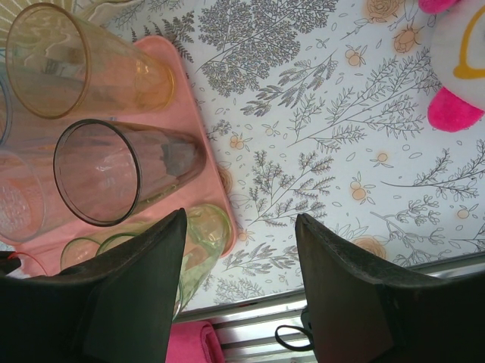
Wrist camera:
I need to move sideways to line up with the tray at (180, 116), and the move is 0.073 m left.
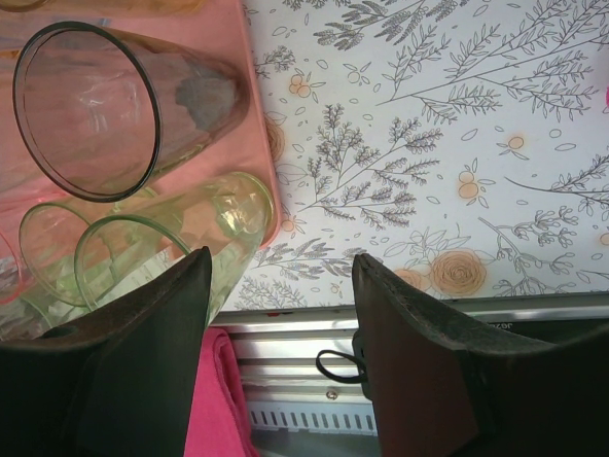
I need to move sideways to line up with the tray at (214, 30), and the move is 0.051 m left.
